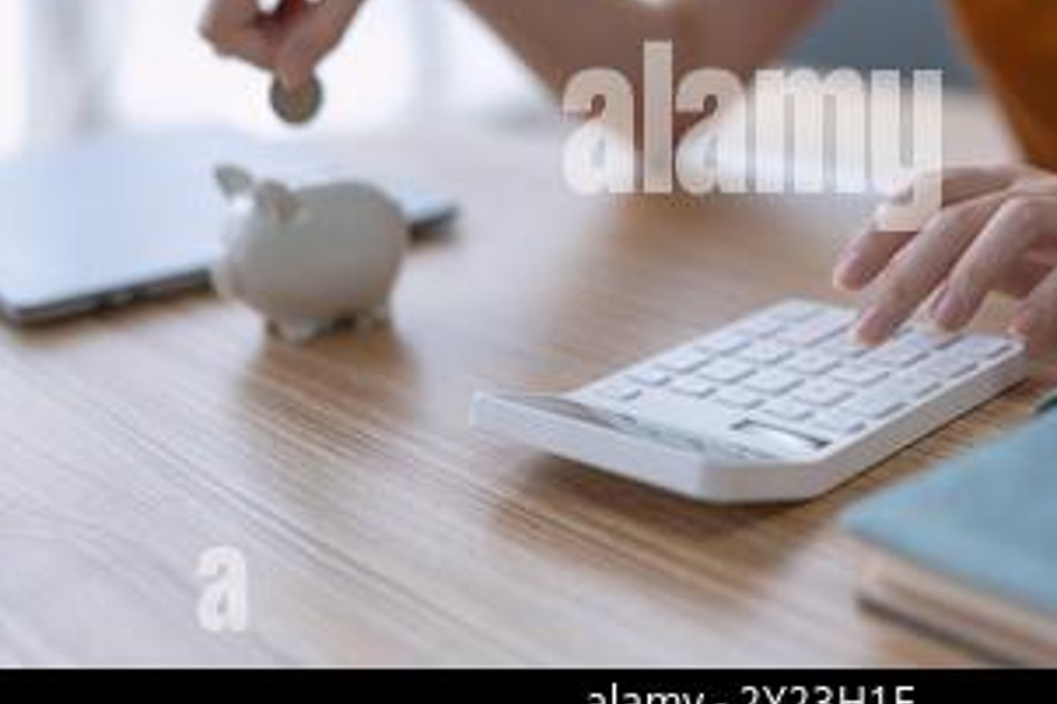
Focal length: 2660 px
viewer distance to the white calculator at (761, 408) (centimetres):
92.4
distance from camera to the white piggy bank at (309, 253) (centimetres):
103.5
estimated depth of point (120, 309) (centimetres):
108.7
closest between point (1034, 64) and point (106, 520):
point (106, 520)
point (281, 211) depth from viewpoint (centimetres):
104.1
3D dist the white calculator at (761, 408) to the white piggy bank at (309, 253) (centimetres):
21.3
